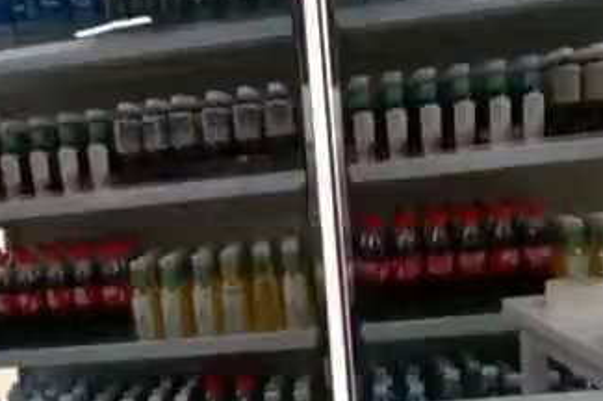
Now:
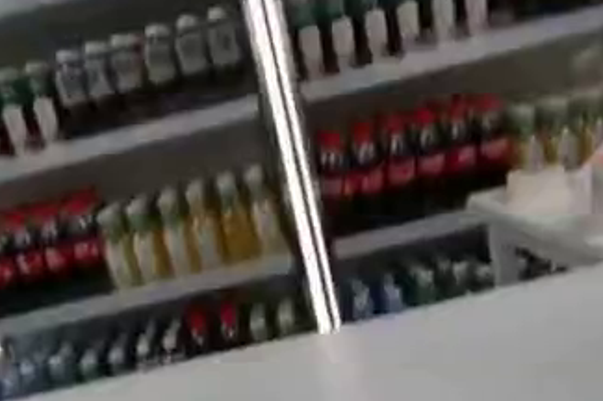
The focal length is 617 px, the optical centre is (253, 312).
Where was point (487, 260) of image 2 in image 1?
[516, 367]
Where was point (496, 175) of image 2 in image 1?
[536, 282]
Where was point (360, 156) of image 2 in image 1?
[400, 243]
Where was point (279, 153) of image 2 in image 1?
[318, 228]
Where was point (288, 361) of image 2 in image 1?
out of view
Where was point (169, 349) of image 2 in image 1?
out of view
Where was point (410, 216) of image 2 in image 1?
[443, 310]
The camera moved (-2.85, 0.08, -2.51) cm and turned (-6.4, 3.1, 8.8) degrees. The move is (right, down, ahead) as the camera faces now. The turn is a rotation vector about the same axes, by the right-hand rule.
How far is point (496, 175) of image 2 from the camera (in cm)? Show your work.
In image 1: (536, 282)
Lens distortion: small
With the camera's turn undone = (536, 282) rotated by (6.4, -3.1, -8.8) degrees = (488, 174)
Disparity in x = 488 − 496 = -8 px, too small to triangulate
Depth ≈ 139.3 cm
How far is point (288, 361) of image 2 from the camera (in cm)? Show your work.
In image 1: out of view, so can't triangulate
Depth ≈ 63.9 cm
